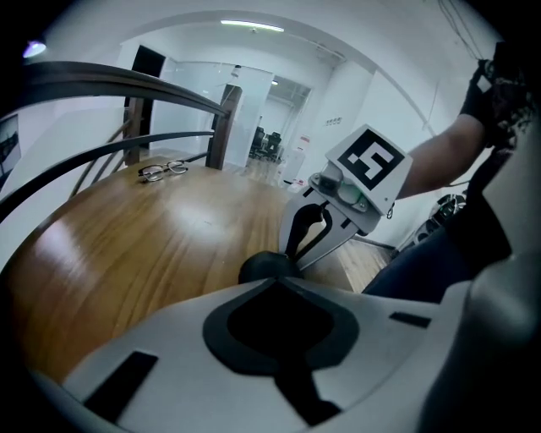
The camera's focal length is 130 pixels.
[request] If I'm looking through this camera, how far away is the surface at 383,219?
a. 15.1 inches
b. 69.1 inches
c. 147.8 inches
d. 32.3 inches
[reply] b
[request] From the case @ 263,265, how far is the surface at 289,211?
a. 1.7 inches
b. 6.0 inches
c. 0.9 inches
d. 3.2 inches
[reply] d
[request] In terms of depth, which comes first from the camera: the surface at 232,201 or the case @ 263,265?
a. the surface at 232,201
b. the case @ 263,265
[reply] b
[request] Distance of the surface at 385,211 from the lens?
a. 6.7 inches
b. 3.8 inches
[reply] b
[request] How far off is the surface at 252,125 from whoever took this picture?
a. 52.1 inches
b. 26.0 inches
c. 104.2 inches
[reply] c
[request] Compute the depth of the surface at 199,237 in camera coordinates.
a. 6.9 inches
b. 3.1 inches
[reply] a
